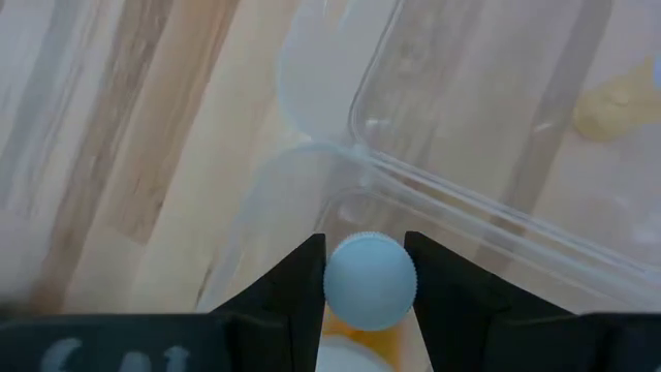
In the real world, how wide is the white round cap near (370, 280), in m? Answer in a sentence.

To fit around the white round cap near (370, 280), the fingers should spread 0.026 m.

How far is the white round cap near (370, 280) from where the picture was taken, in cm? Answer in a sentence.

The white round cap near (370, 280) appears at a camera distance of 9.3 cm.

